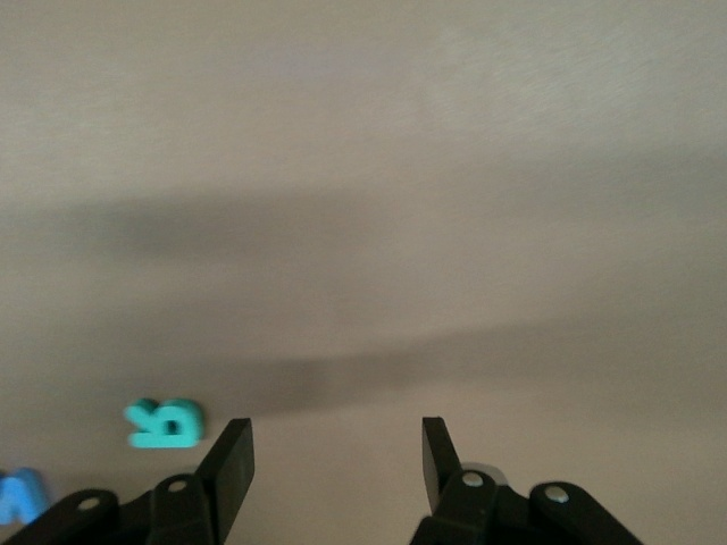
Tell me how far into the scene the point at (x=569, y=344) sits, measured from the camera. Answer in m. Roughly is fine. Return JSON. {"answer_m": 0.23}
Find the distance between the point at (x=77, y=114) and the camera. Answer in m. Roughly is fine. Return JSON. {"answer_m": 0.20}
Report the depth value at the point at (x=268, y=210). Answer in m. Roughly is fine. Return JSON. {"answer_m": 0.21}
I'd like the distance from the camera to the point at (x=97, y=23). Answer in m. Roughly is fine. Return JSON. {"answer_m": 0.19}
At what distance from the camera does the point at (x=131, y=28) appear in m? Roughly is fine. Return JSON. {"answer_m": 0.19}
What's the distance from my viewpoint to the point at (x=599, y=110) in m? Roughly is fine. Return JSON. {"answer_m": 0.20}
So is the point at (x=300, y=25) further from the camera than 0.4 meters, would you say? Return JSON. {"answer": false}
